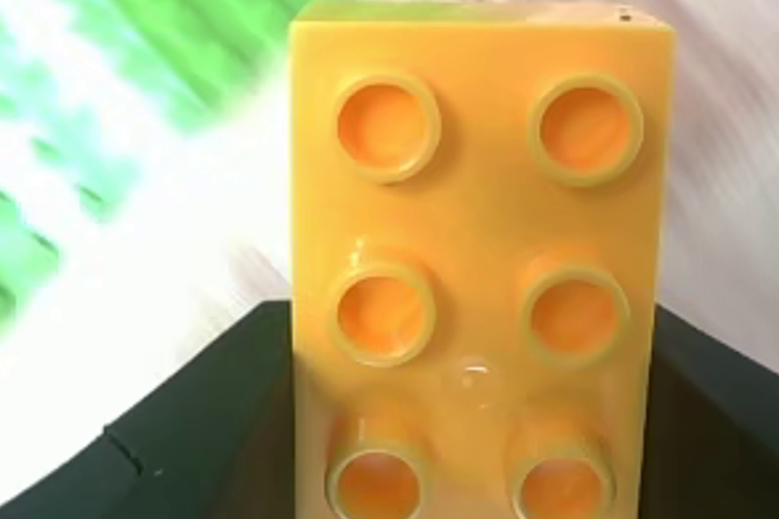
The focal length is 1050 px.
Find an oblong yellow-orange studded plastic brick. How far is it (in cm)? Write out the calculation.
Pixel: (477, 318)
Edges: (293, 346), (650, 346)
Span in the image = 650 - 293 = 357 px
Physical span ~ 3.2 cm
Depth = focal length * physical span / span in the image = 1050 * 3.2 / 357 = 9.4 cm
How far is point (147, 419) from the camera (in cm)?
7.6
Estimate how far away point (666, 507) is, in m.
0.09
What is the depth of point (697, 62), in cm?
25.8
